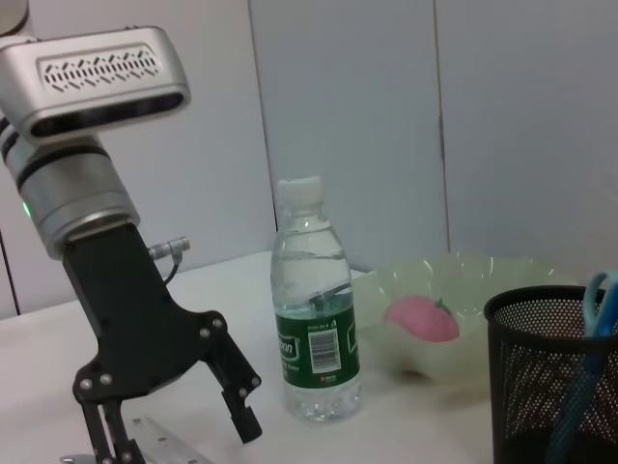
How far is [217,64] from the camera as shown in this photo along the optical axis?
904 millimetres

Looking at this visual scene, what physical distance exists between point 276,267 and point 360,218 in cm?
38.3

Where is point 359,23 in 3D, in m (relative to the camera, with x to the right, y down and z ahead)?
(0.053, -0.253, 0.710)

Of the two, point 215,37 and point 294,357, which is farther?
point 215,37

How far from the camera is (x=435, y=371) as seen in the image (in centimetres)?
43.8

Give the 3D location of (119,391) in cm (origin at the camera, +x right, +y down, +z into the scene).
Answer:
(-10.4, 8.4, 31.4)

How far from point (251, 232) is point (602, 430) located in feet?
2.389

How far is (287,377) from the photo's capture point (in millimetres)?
436

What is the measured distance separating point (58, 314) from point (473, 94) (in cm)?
57.7

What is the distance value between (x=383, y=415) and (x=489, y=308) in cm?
14.3

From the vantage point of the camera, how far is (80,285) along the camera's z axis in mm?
324

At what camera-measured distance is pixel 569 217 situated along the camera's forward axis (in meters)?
0.526

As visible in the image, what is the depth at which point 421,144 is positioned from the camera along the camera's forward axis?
66.3 centimetres

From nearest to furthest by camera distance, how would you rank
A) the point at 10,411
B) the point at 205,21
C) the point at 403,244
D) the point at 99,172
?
the point at 99,172
the point at 10,411
the point at 403,244
the point at 205,21

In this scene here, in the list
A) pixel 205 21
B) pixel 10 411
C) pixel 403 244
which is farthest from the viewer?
pixel 205 21

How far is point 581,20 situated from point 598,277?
0.837 ft

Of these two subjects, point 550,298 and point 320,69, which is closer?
point 550,298

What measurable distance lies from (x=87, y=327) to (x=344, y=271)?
418 millimetres

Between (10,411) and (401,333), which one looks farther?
(10,411)

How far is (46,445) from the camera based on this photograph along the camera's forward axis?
44.9 centimetres

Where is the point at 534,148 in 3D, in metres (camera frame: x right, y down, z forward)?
(0.201, -0.078, 0.540)

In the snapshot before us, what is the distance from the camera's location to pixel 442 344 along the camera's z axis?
41.7 cm

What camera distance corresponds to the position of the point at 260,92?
3.107 feet
